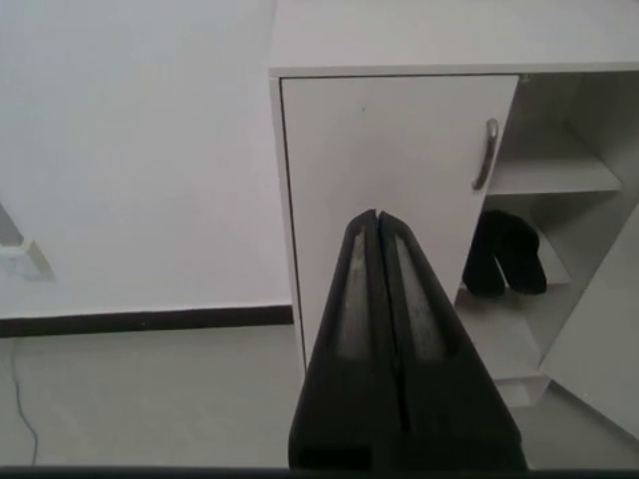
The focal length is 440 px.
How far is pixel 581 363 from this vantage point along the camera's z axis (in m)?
0.77

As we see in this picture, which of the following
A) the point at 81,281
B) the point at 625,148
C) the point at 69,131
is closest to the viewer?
the point at 625,148

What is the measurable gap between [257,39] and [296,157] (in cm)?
28.9

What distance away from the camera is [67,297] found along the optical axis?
1028 millimetres

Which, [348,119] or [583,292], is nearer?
[348,119]

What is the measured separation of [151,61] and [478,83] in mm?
498

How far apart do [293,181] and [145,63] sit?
36.5 cm

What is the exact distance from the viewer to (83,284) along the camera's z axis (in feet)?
3.29

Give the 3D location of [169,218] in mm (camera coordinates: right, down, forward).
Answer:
(-295, -40, 885)

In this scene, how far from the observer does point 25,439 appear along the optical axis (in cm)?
94.0

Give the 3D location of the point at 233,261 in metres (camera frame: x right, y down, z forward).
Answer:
(-0.187, 0.049, 0.974)

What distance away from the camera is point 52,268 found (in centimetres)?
96.2

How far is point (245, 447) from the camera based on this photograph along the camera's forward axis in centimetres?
91.2

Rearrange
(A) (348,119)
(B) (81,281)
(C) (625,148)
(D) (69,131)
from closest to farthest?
1. (A) (348,119)
2. (C) (625,148)
3. (D) (69,131)
4. (B) (81,281)

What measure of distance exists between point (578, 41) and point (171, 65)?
559 millimetres

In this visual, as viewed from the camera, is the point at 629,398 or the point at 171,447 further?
the point at 171,447

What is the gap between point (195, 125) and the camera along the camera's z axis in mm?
752

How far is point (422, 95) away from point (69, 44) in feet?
1.77

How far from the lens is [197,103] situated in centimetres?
72.7

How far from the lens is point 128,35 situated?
657 millimetres

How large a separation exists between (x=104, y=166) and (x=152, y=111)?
15.1 centimetres

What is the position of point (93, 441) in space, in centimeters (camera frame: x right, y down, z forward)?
(-47.1, 42.2, 93.1)
